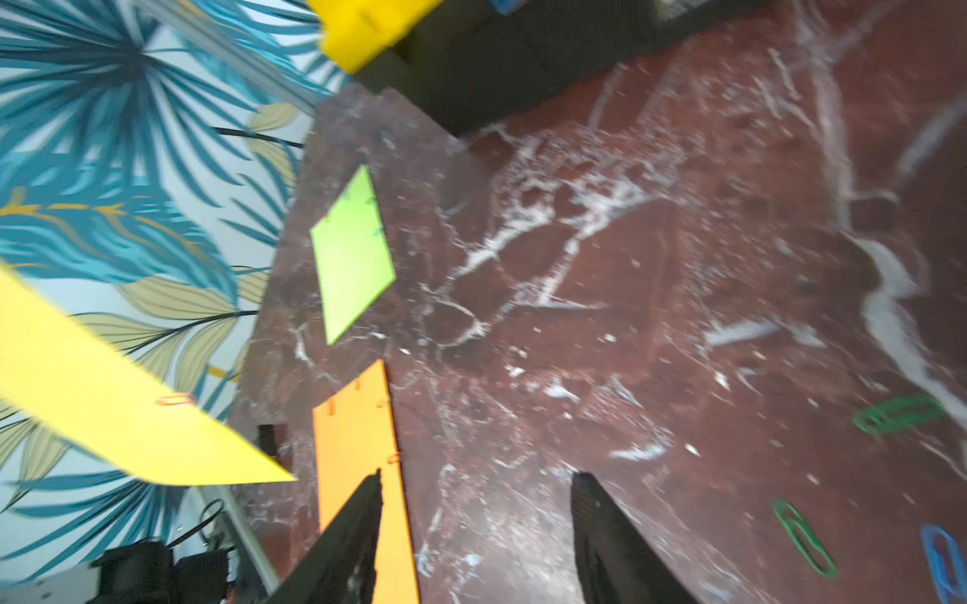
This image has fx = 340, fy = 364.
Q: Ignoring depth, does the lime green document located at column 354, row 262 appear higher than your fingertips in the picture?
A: Yes
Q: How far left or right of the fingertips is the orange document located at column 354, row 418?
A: Left by 14.3 cm
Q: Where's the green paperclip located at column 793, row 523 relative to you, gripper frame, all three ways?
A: Right by 15.2 cm, down by 7.5 cm, forward by 3.9 cm
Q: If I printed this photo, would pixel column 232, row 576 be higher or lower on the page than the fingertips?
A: Lower
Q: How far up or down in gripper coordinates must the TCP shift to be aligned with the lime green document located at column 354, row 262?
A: Down by 8.4 cm
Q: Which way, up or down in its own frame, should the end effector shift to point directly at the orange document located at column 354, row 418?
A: Down
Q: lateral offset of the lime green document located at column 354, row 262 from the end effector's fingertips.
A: Left by 17.2 cm
